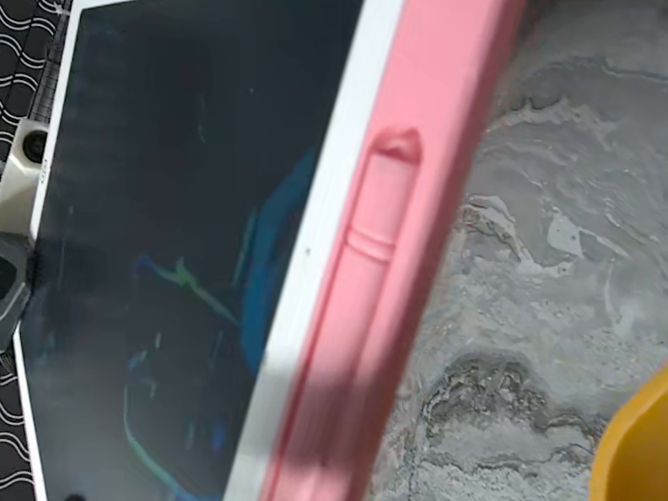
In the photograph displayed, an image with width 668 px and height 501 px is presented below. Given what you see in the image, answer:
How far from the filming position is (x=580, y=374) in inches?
15.22

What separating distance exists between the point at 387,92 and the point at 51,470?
7.55 inches

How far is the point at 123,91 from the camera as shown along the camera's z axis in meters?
0.193

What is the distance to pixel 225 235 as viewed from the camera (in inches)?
4.23

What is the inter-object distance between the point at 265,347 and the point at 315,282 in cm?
1.5

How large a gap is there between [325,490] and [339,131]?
0.145ft

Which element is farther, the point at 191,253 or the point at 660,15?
the point at 660,15

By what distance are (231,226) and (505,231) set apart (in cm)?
39.2

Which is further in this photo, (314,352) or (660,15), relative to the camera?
(660,15)

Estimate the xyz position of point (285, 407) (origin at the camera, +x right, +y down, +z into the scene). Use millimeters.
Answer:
(-8, 21, 82)

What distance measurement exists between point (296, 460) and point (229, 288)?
0.110 ft

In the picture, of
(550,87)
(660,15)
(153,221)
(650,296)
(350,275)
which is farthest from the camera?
(550,87)

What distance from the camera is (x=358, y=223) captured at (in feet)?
0.247

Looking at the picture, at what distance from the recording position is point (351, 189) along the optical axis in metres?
0.077

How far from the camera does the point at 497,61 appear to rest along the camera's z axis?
0.212ft

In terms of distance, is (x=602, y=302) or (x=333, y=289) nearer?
(x=333, y=289)

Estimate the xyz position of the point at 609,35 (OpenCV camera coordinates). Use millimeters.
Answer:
(185, -142, 437)

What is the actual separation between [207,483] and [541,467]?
0.337 meters

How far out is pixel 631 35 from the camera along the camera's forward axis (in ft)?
1.377

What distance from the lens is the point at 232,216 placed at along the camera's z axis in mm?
106

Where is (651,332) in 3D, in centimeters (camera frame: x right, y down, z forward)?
(16.5, 4.0, 35.7)

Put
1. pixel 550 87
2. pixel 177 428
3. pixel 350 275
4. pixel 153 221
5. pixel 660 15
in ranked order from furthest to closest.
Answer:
pixel 550 87
pixel 660 15
pixel 153 221
pixel 177 428
pixel 350 275

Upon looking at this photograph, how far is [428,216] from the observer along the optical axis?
67mm
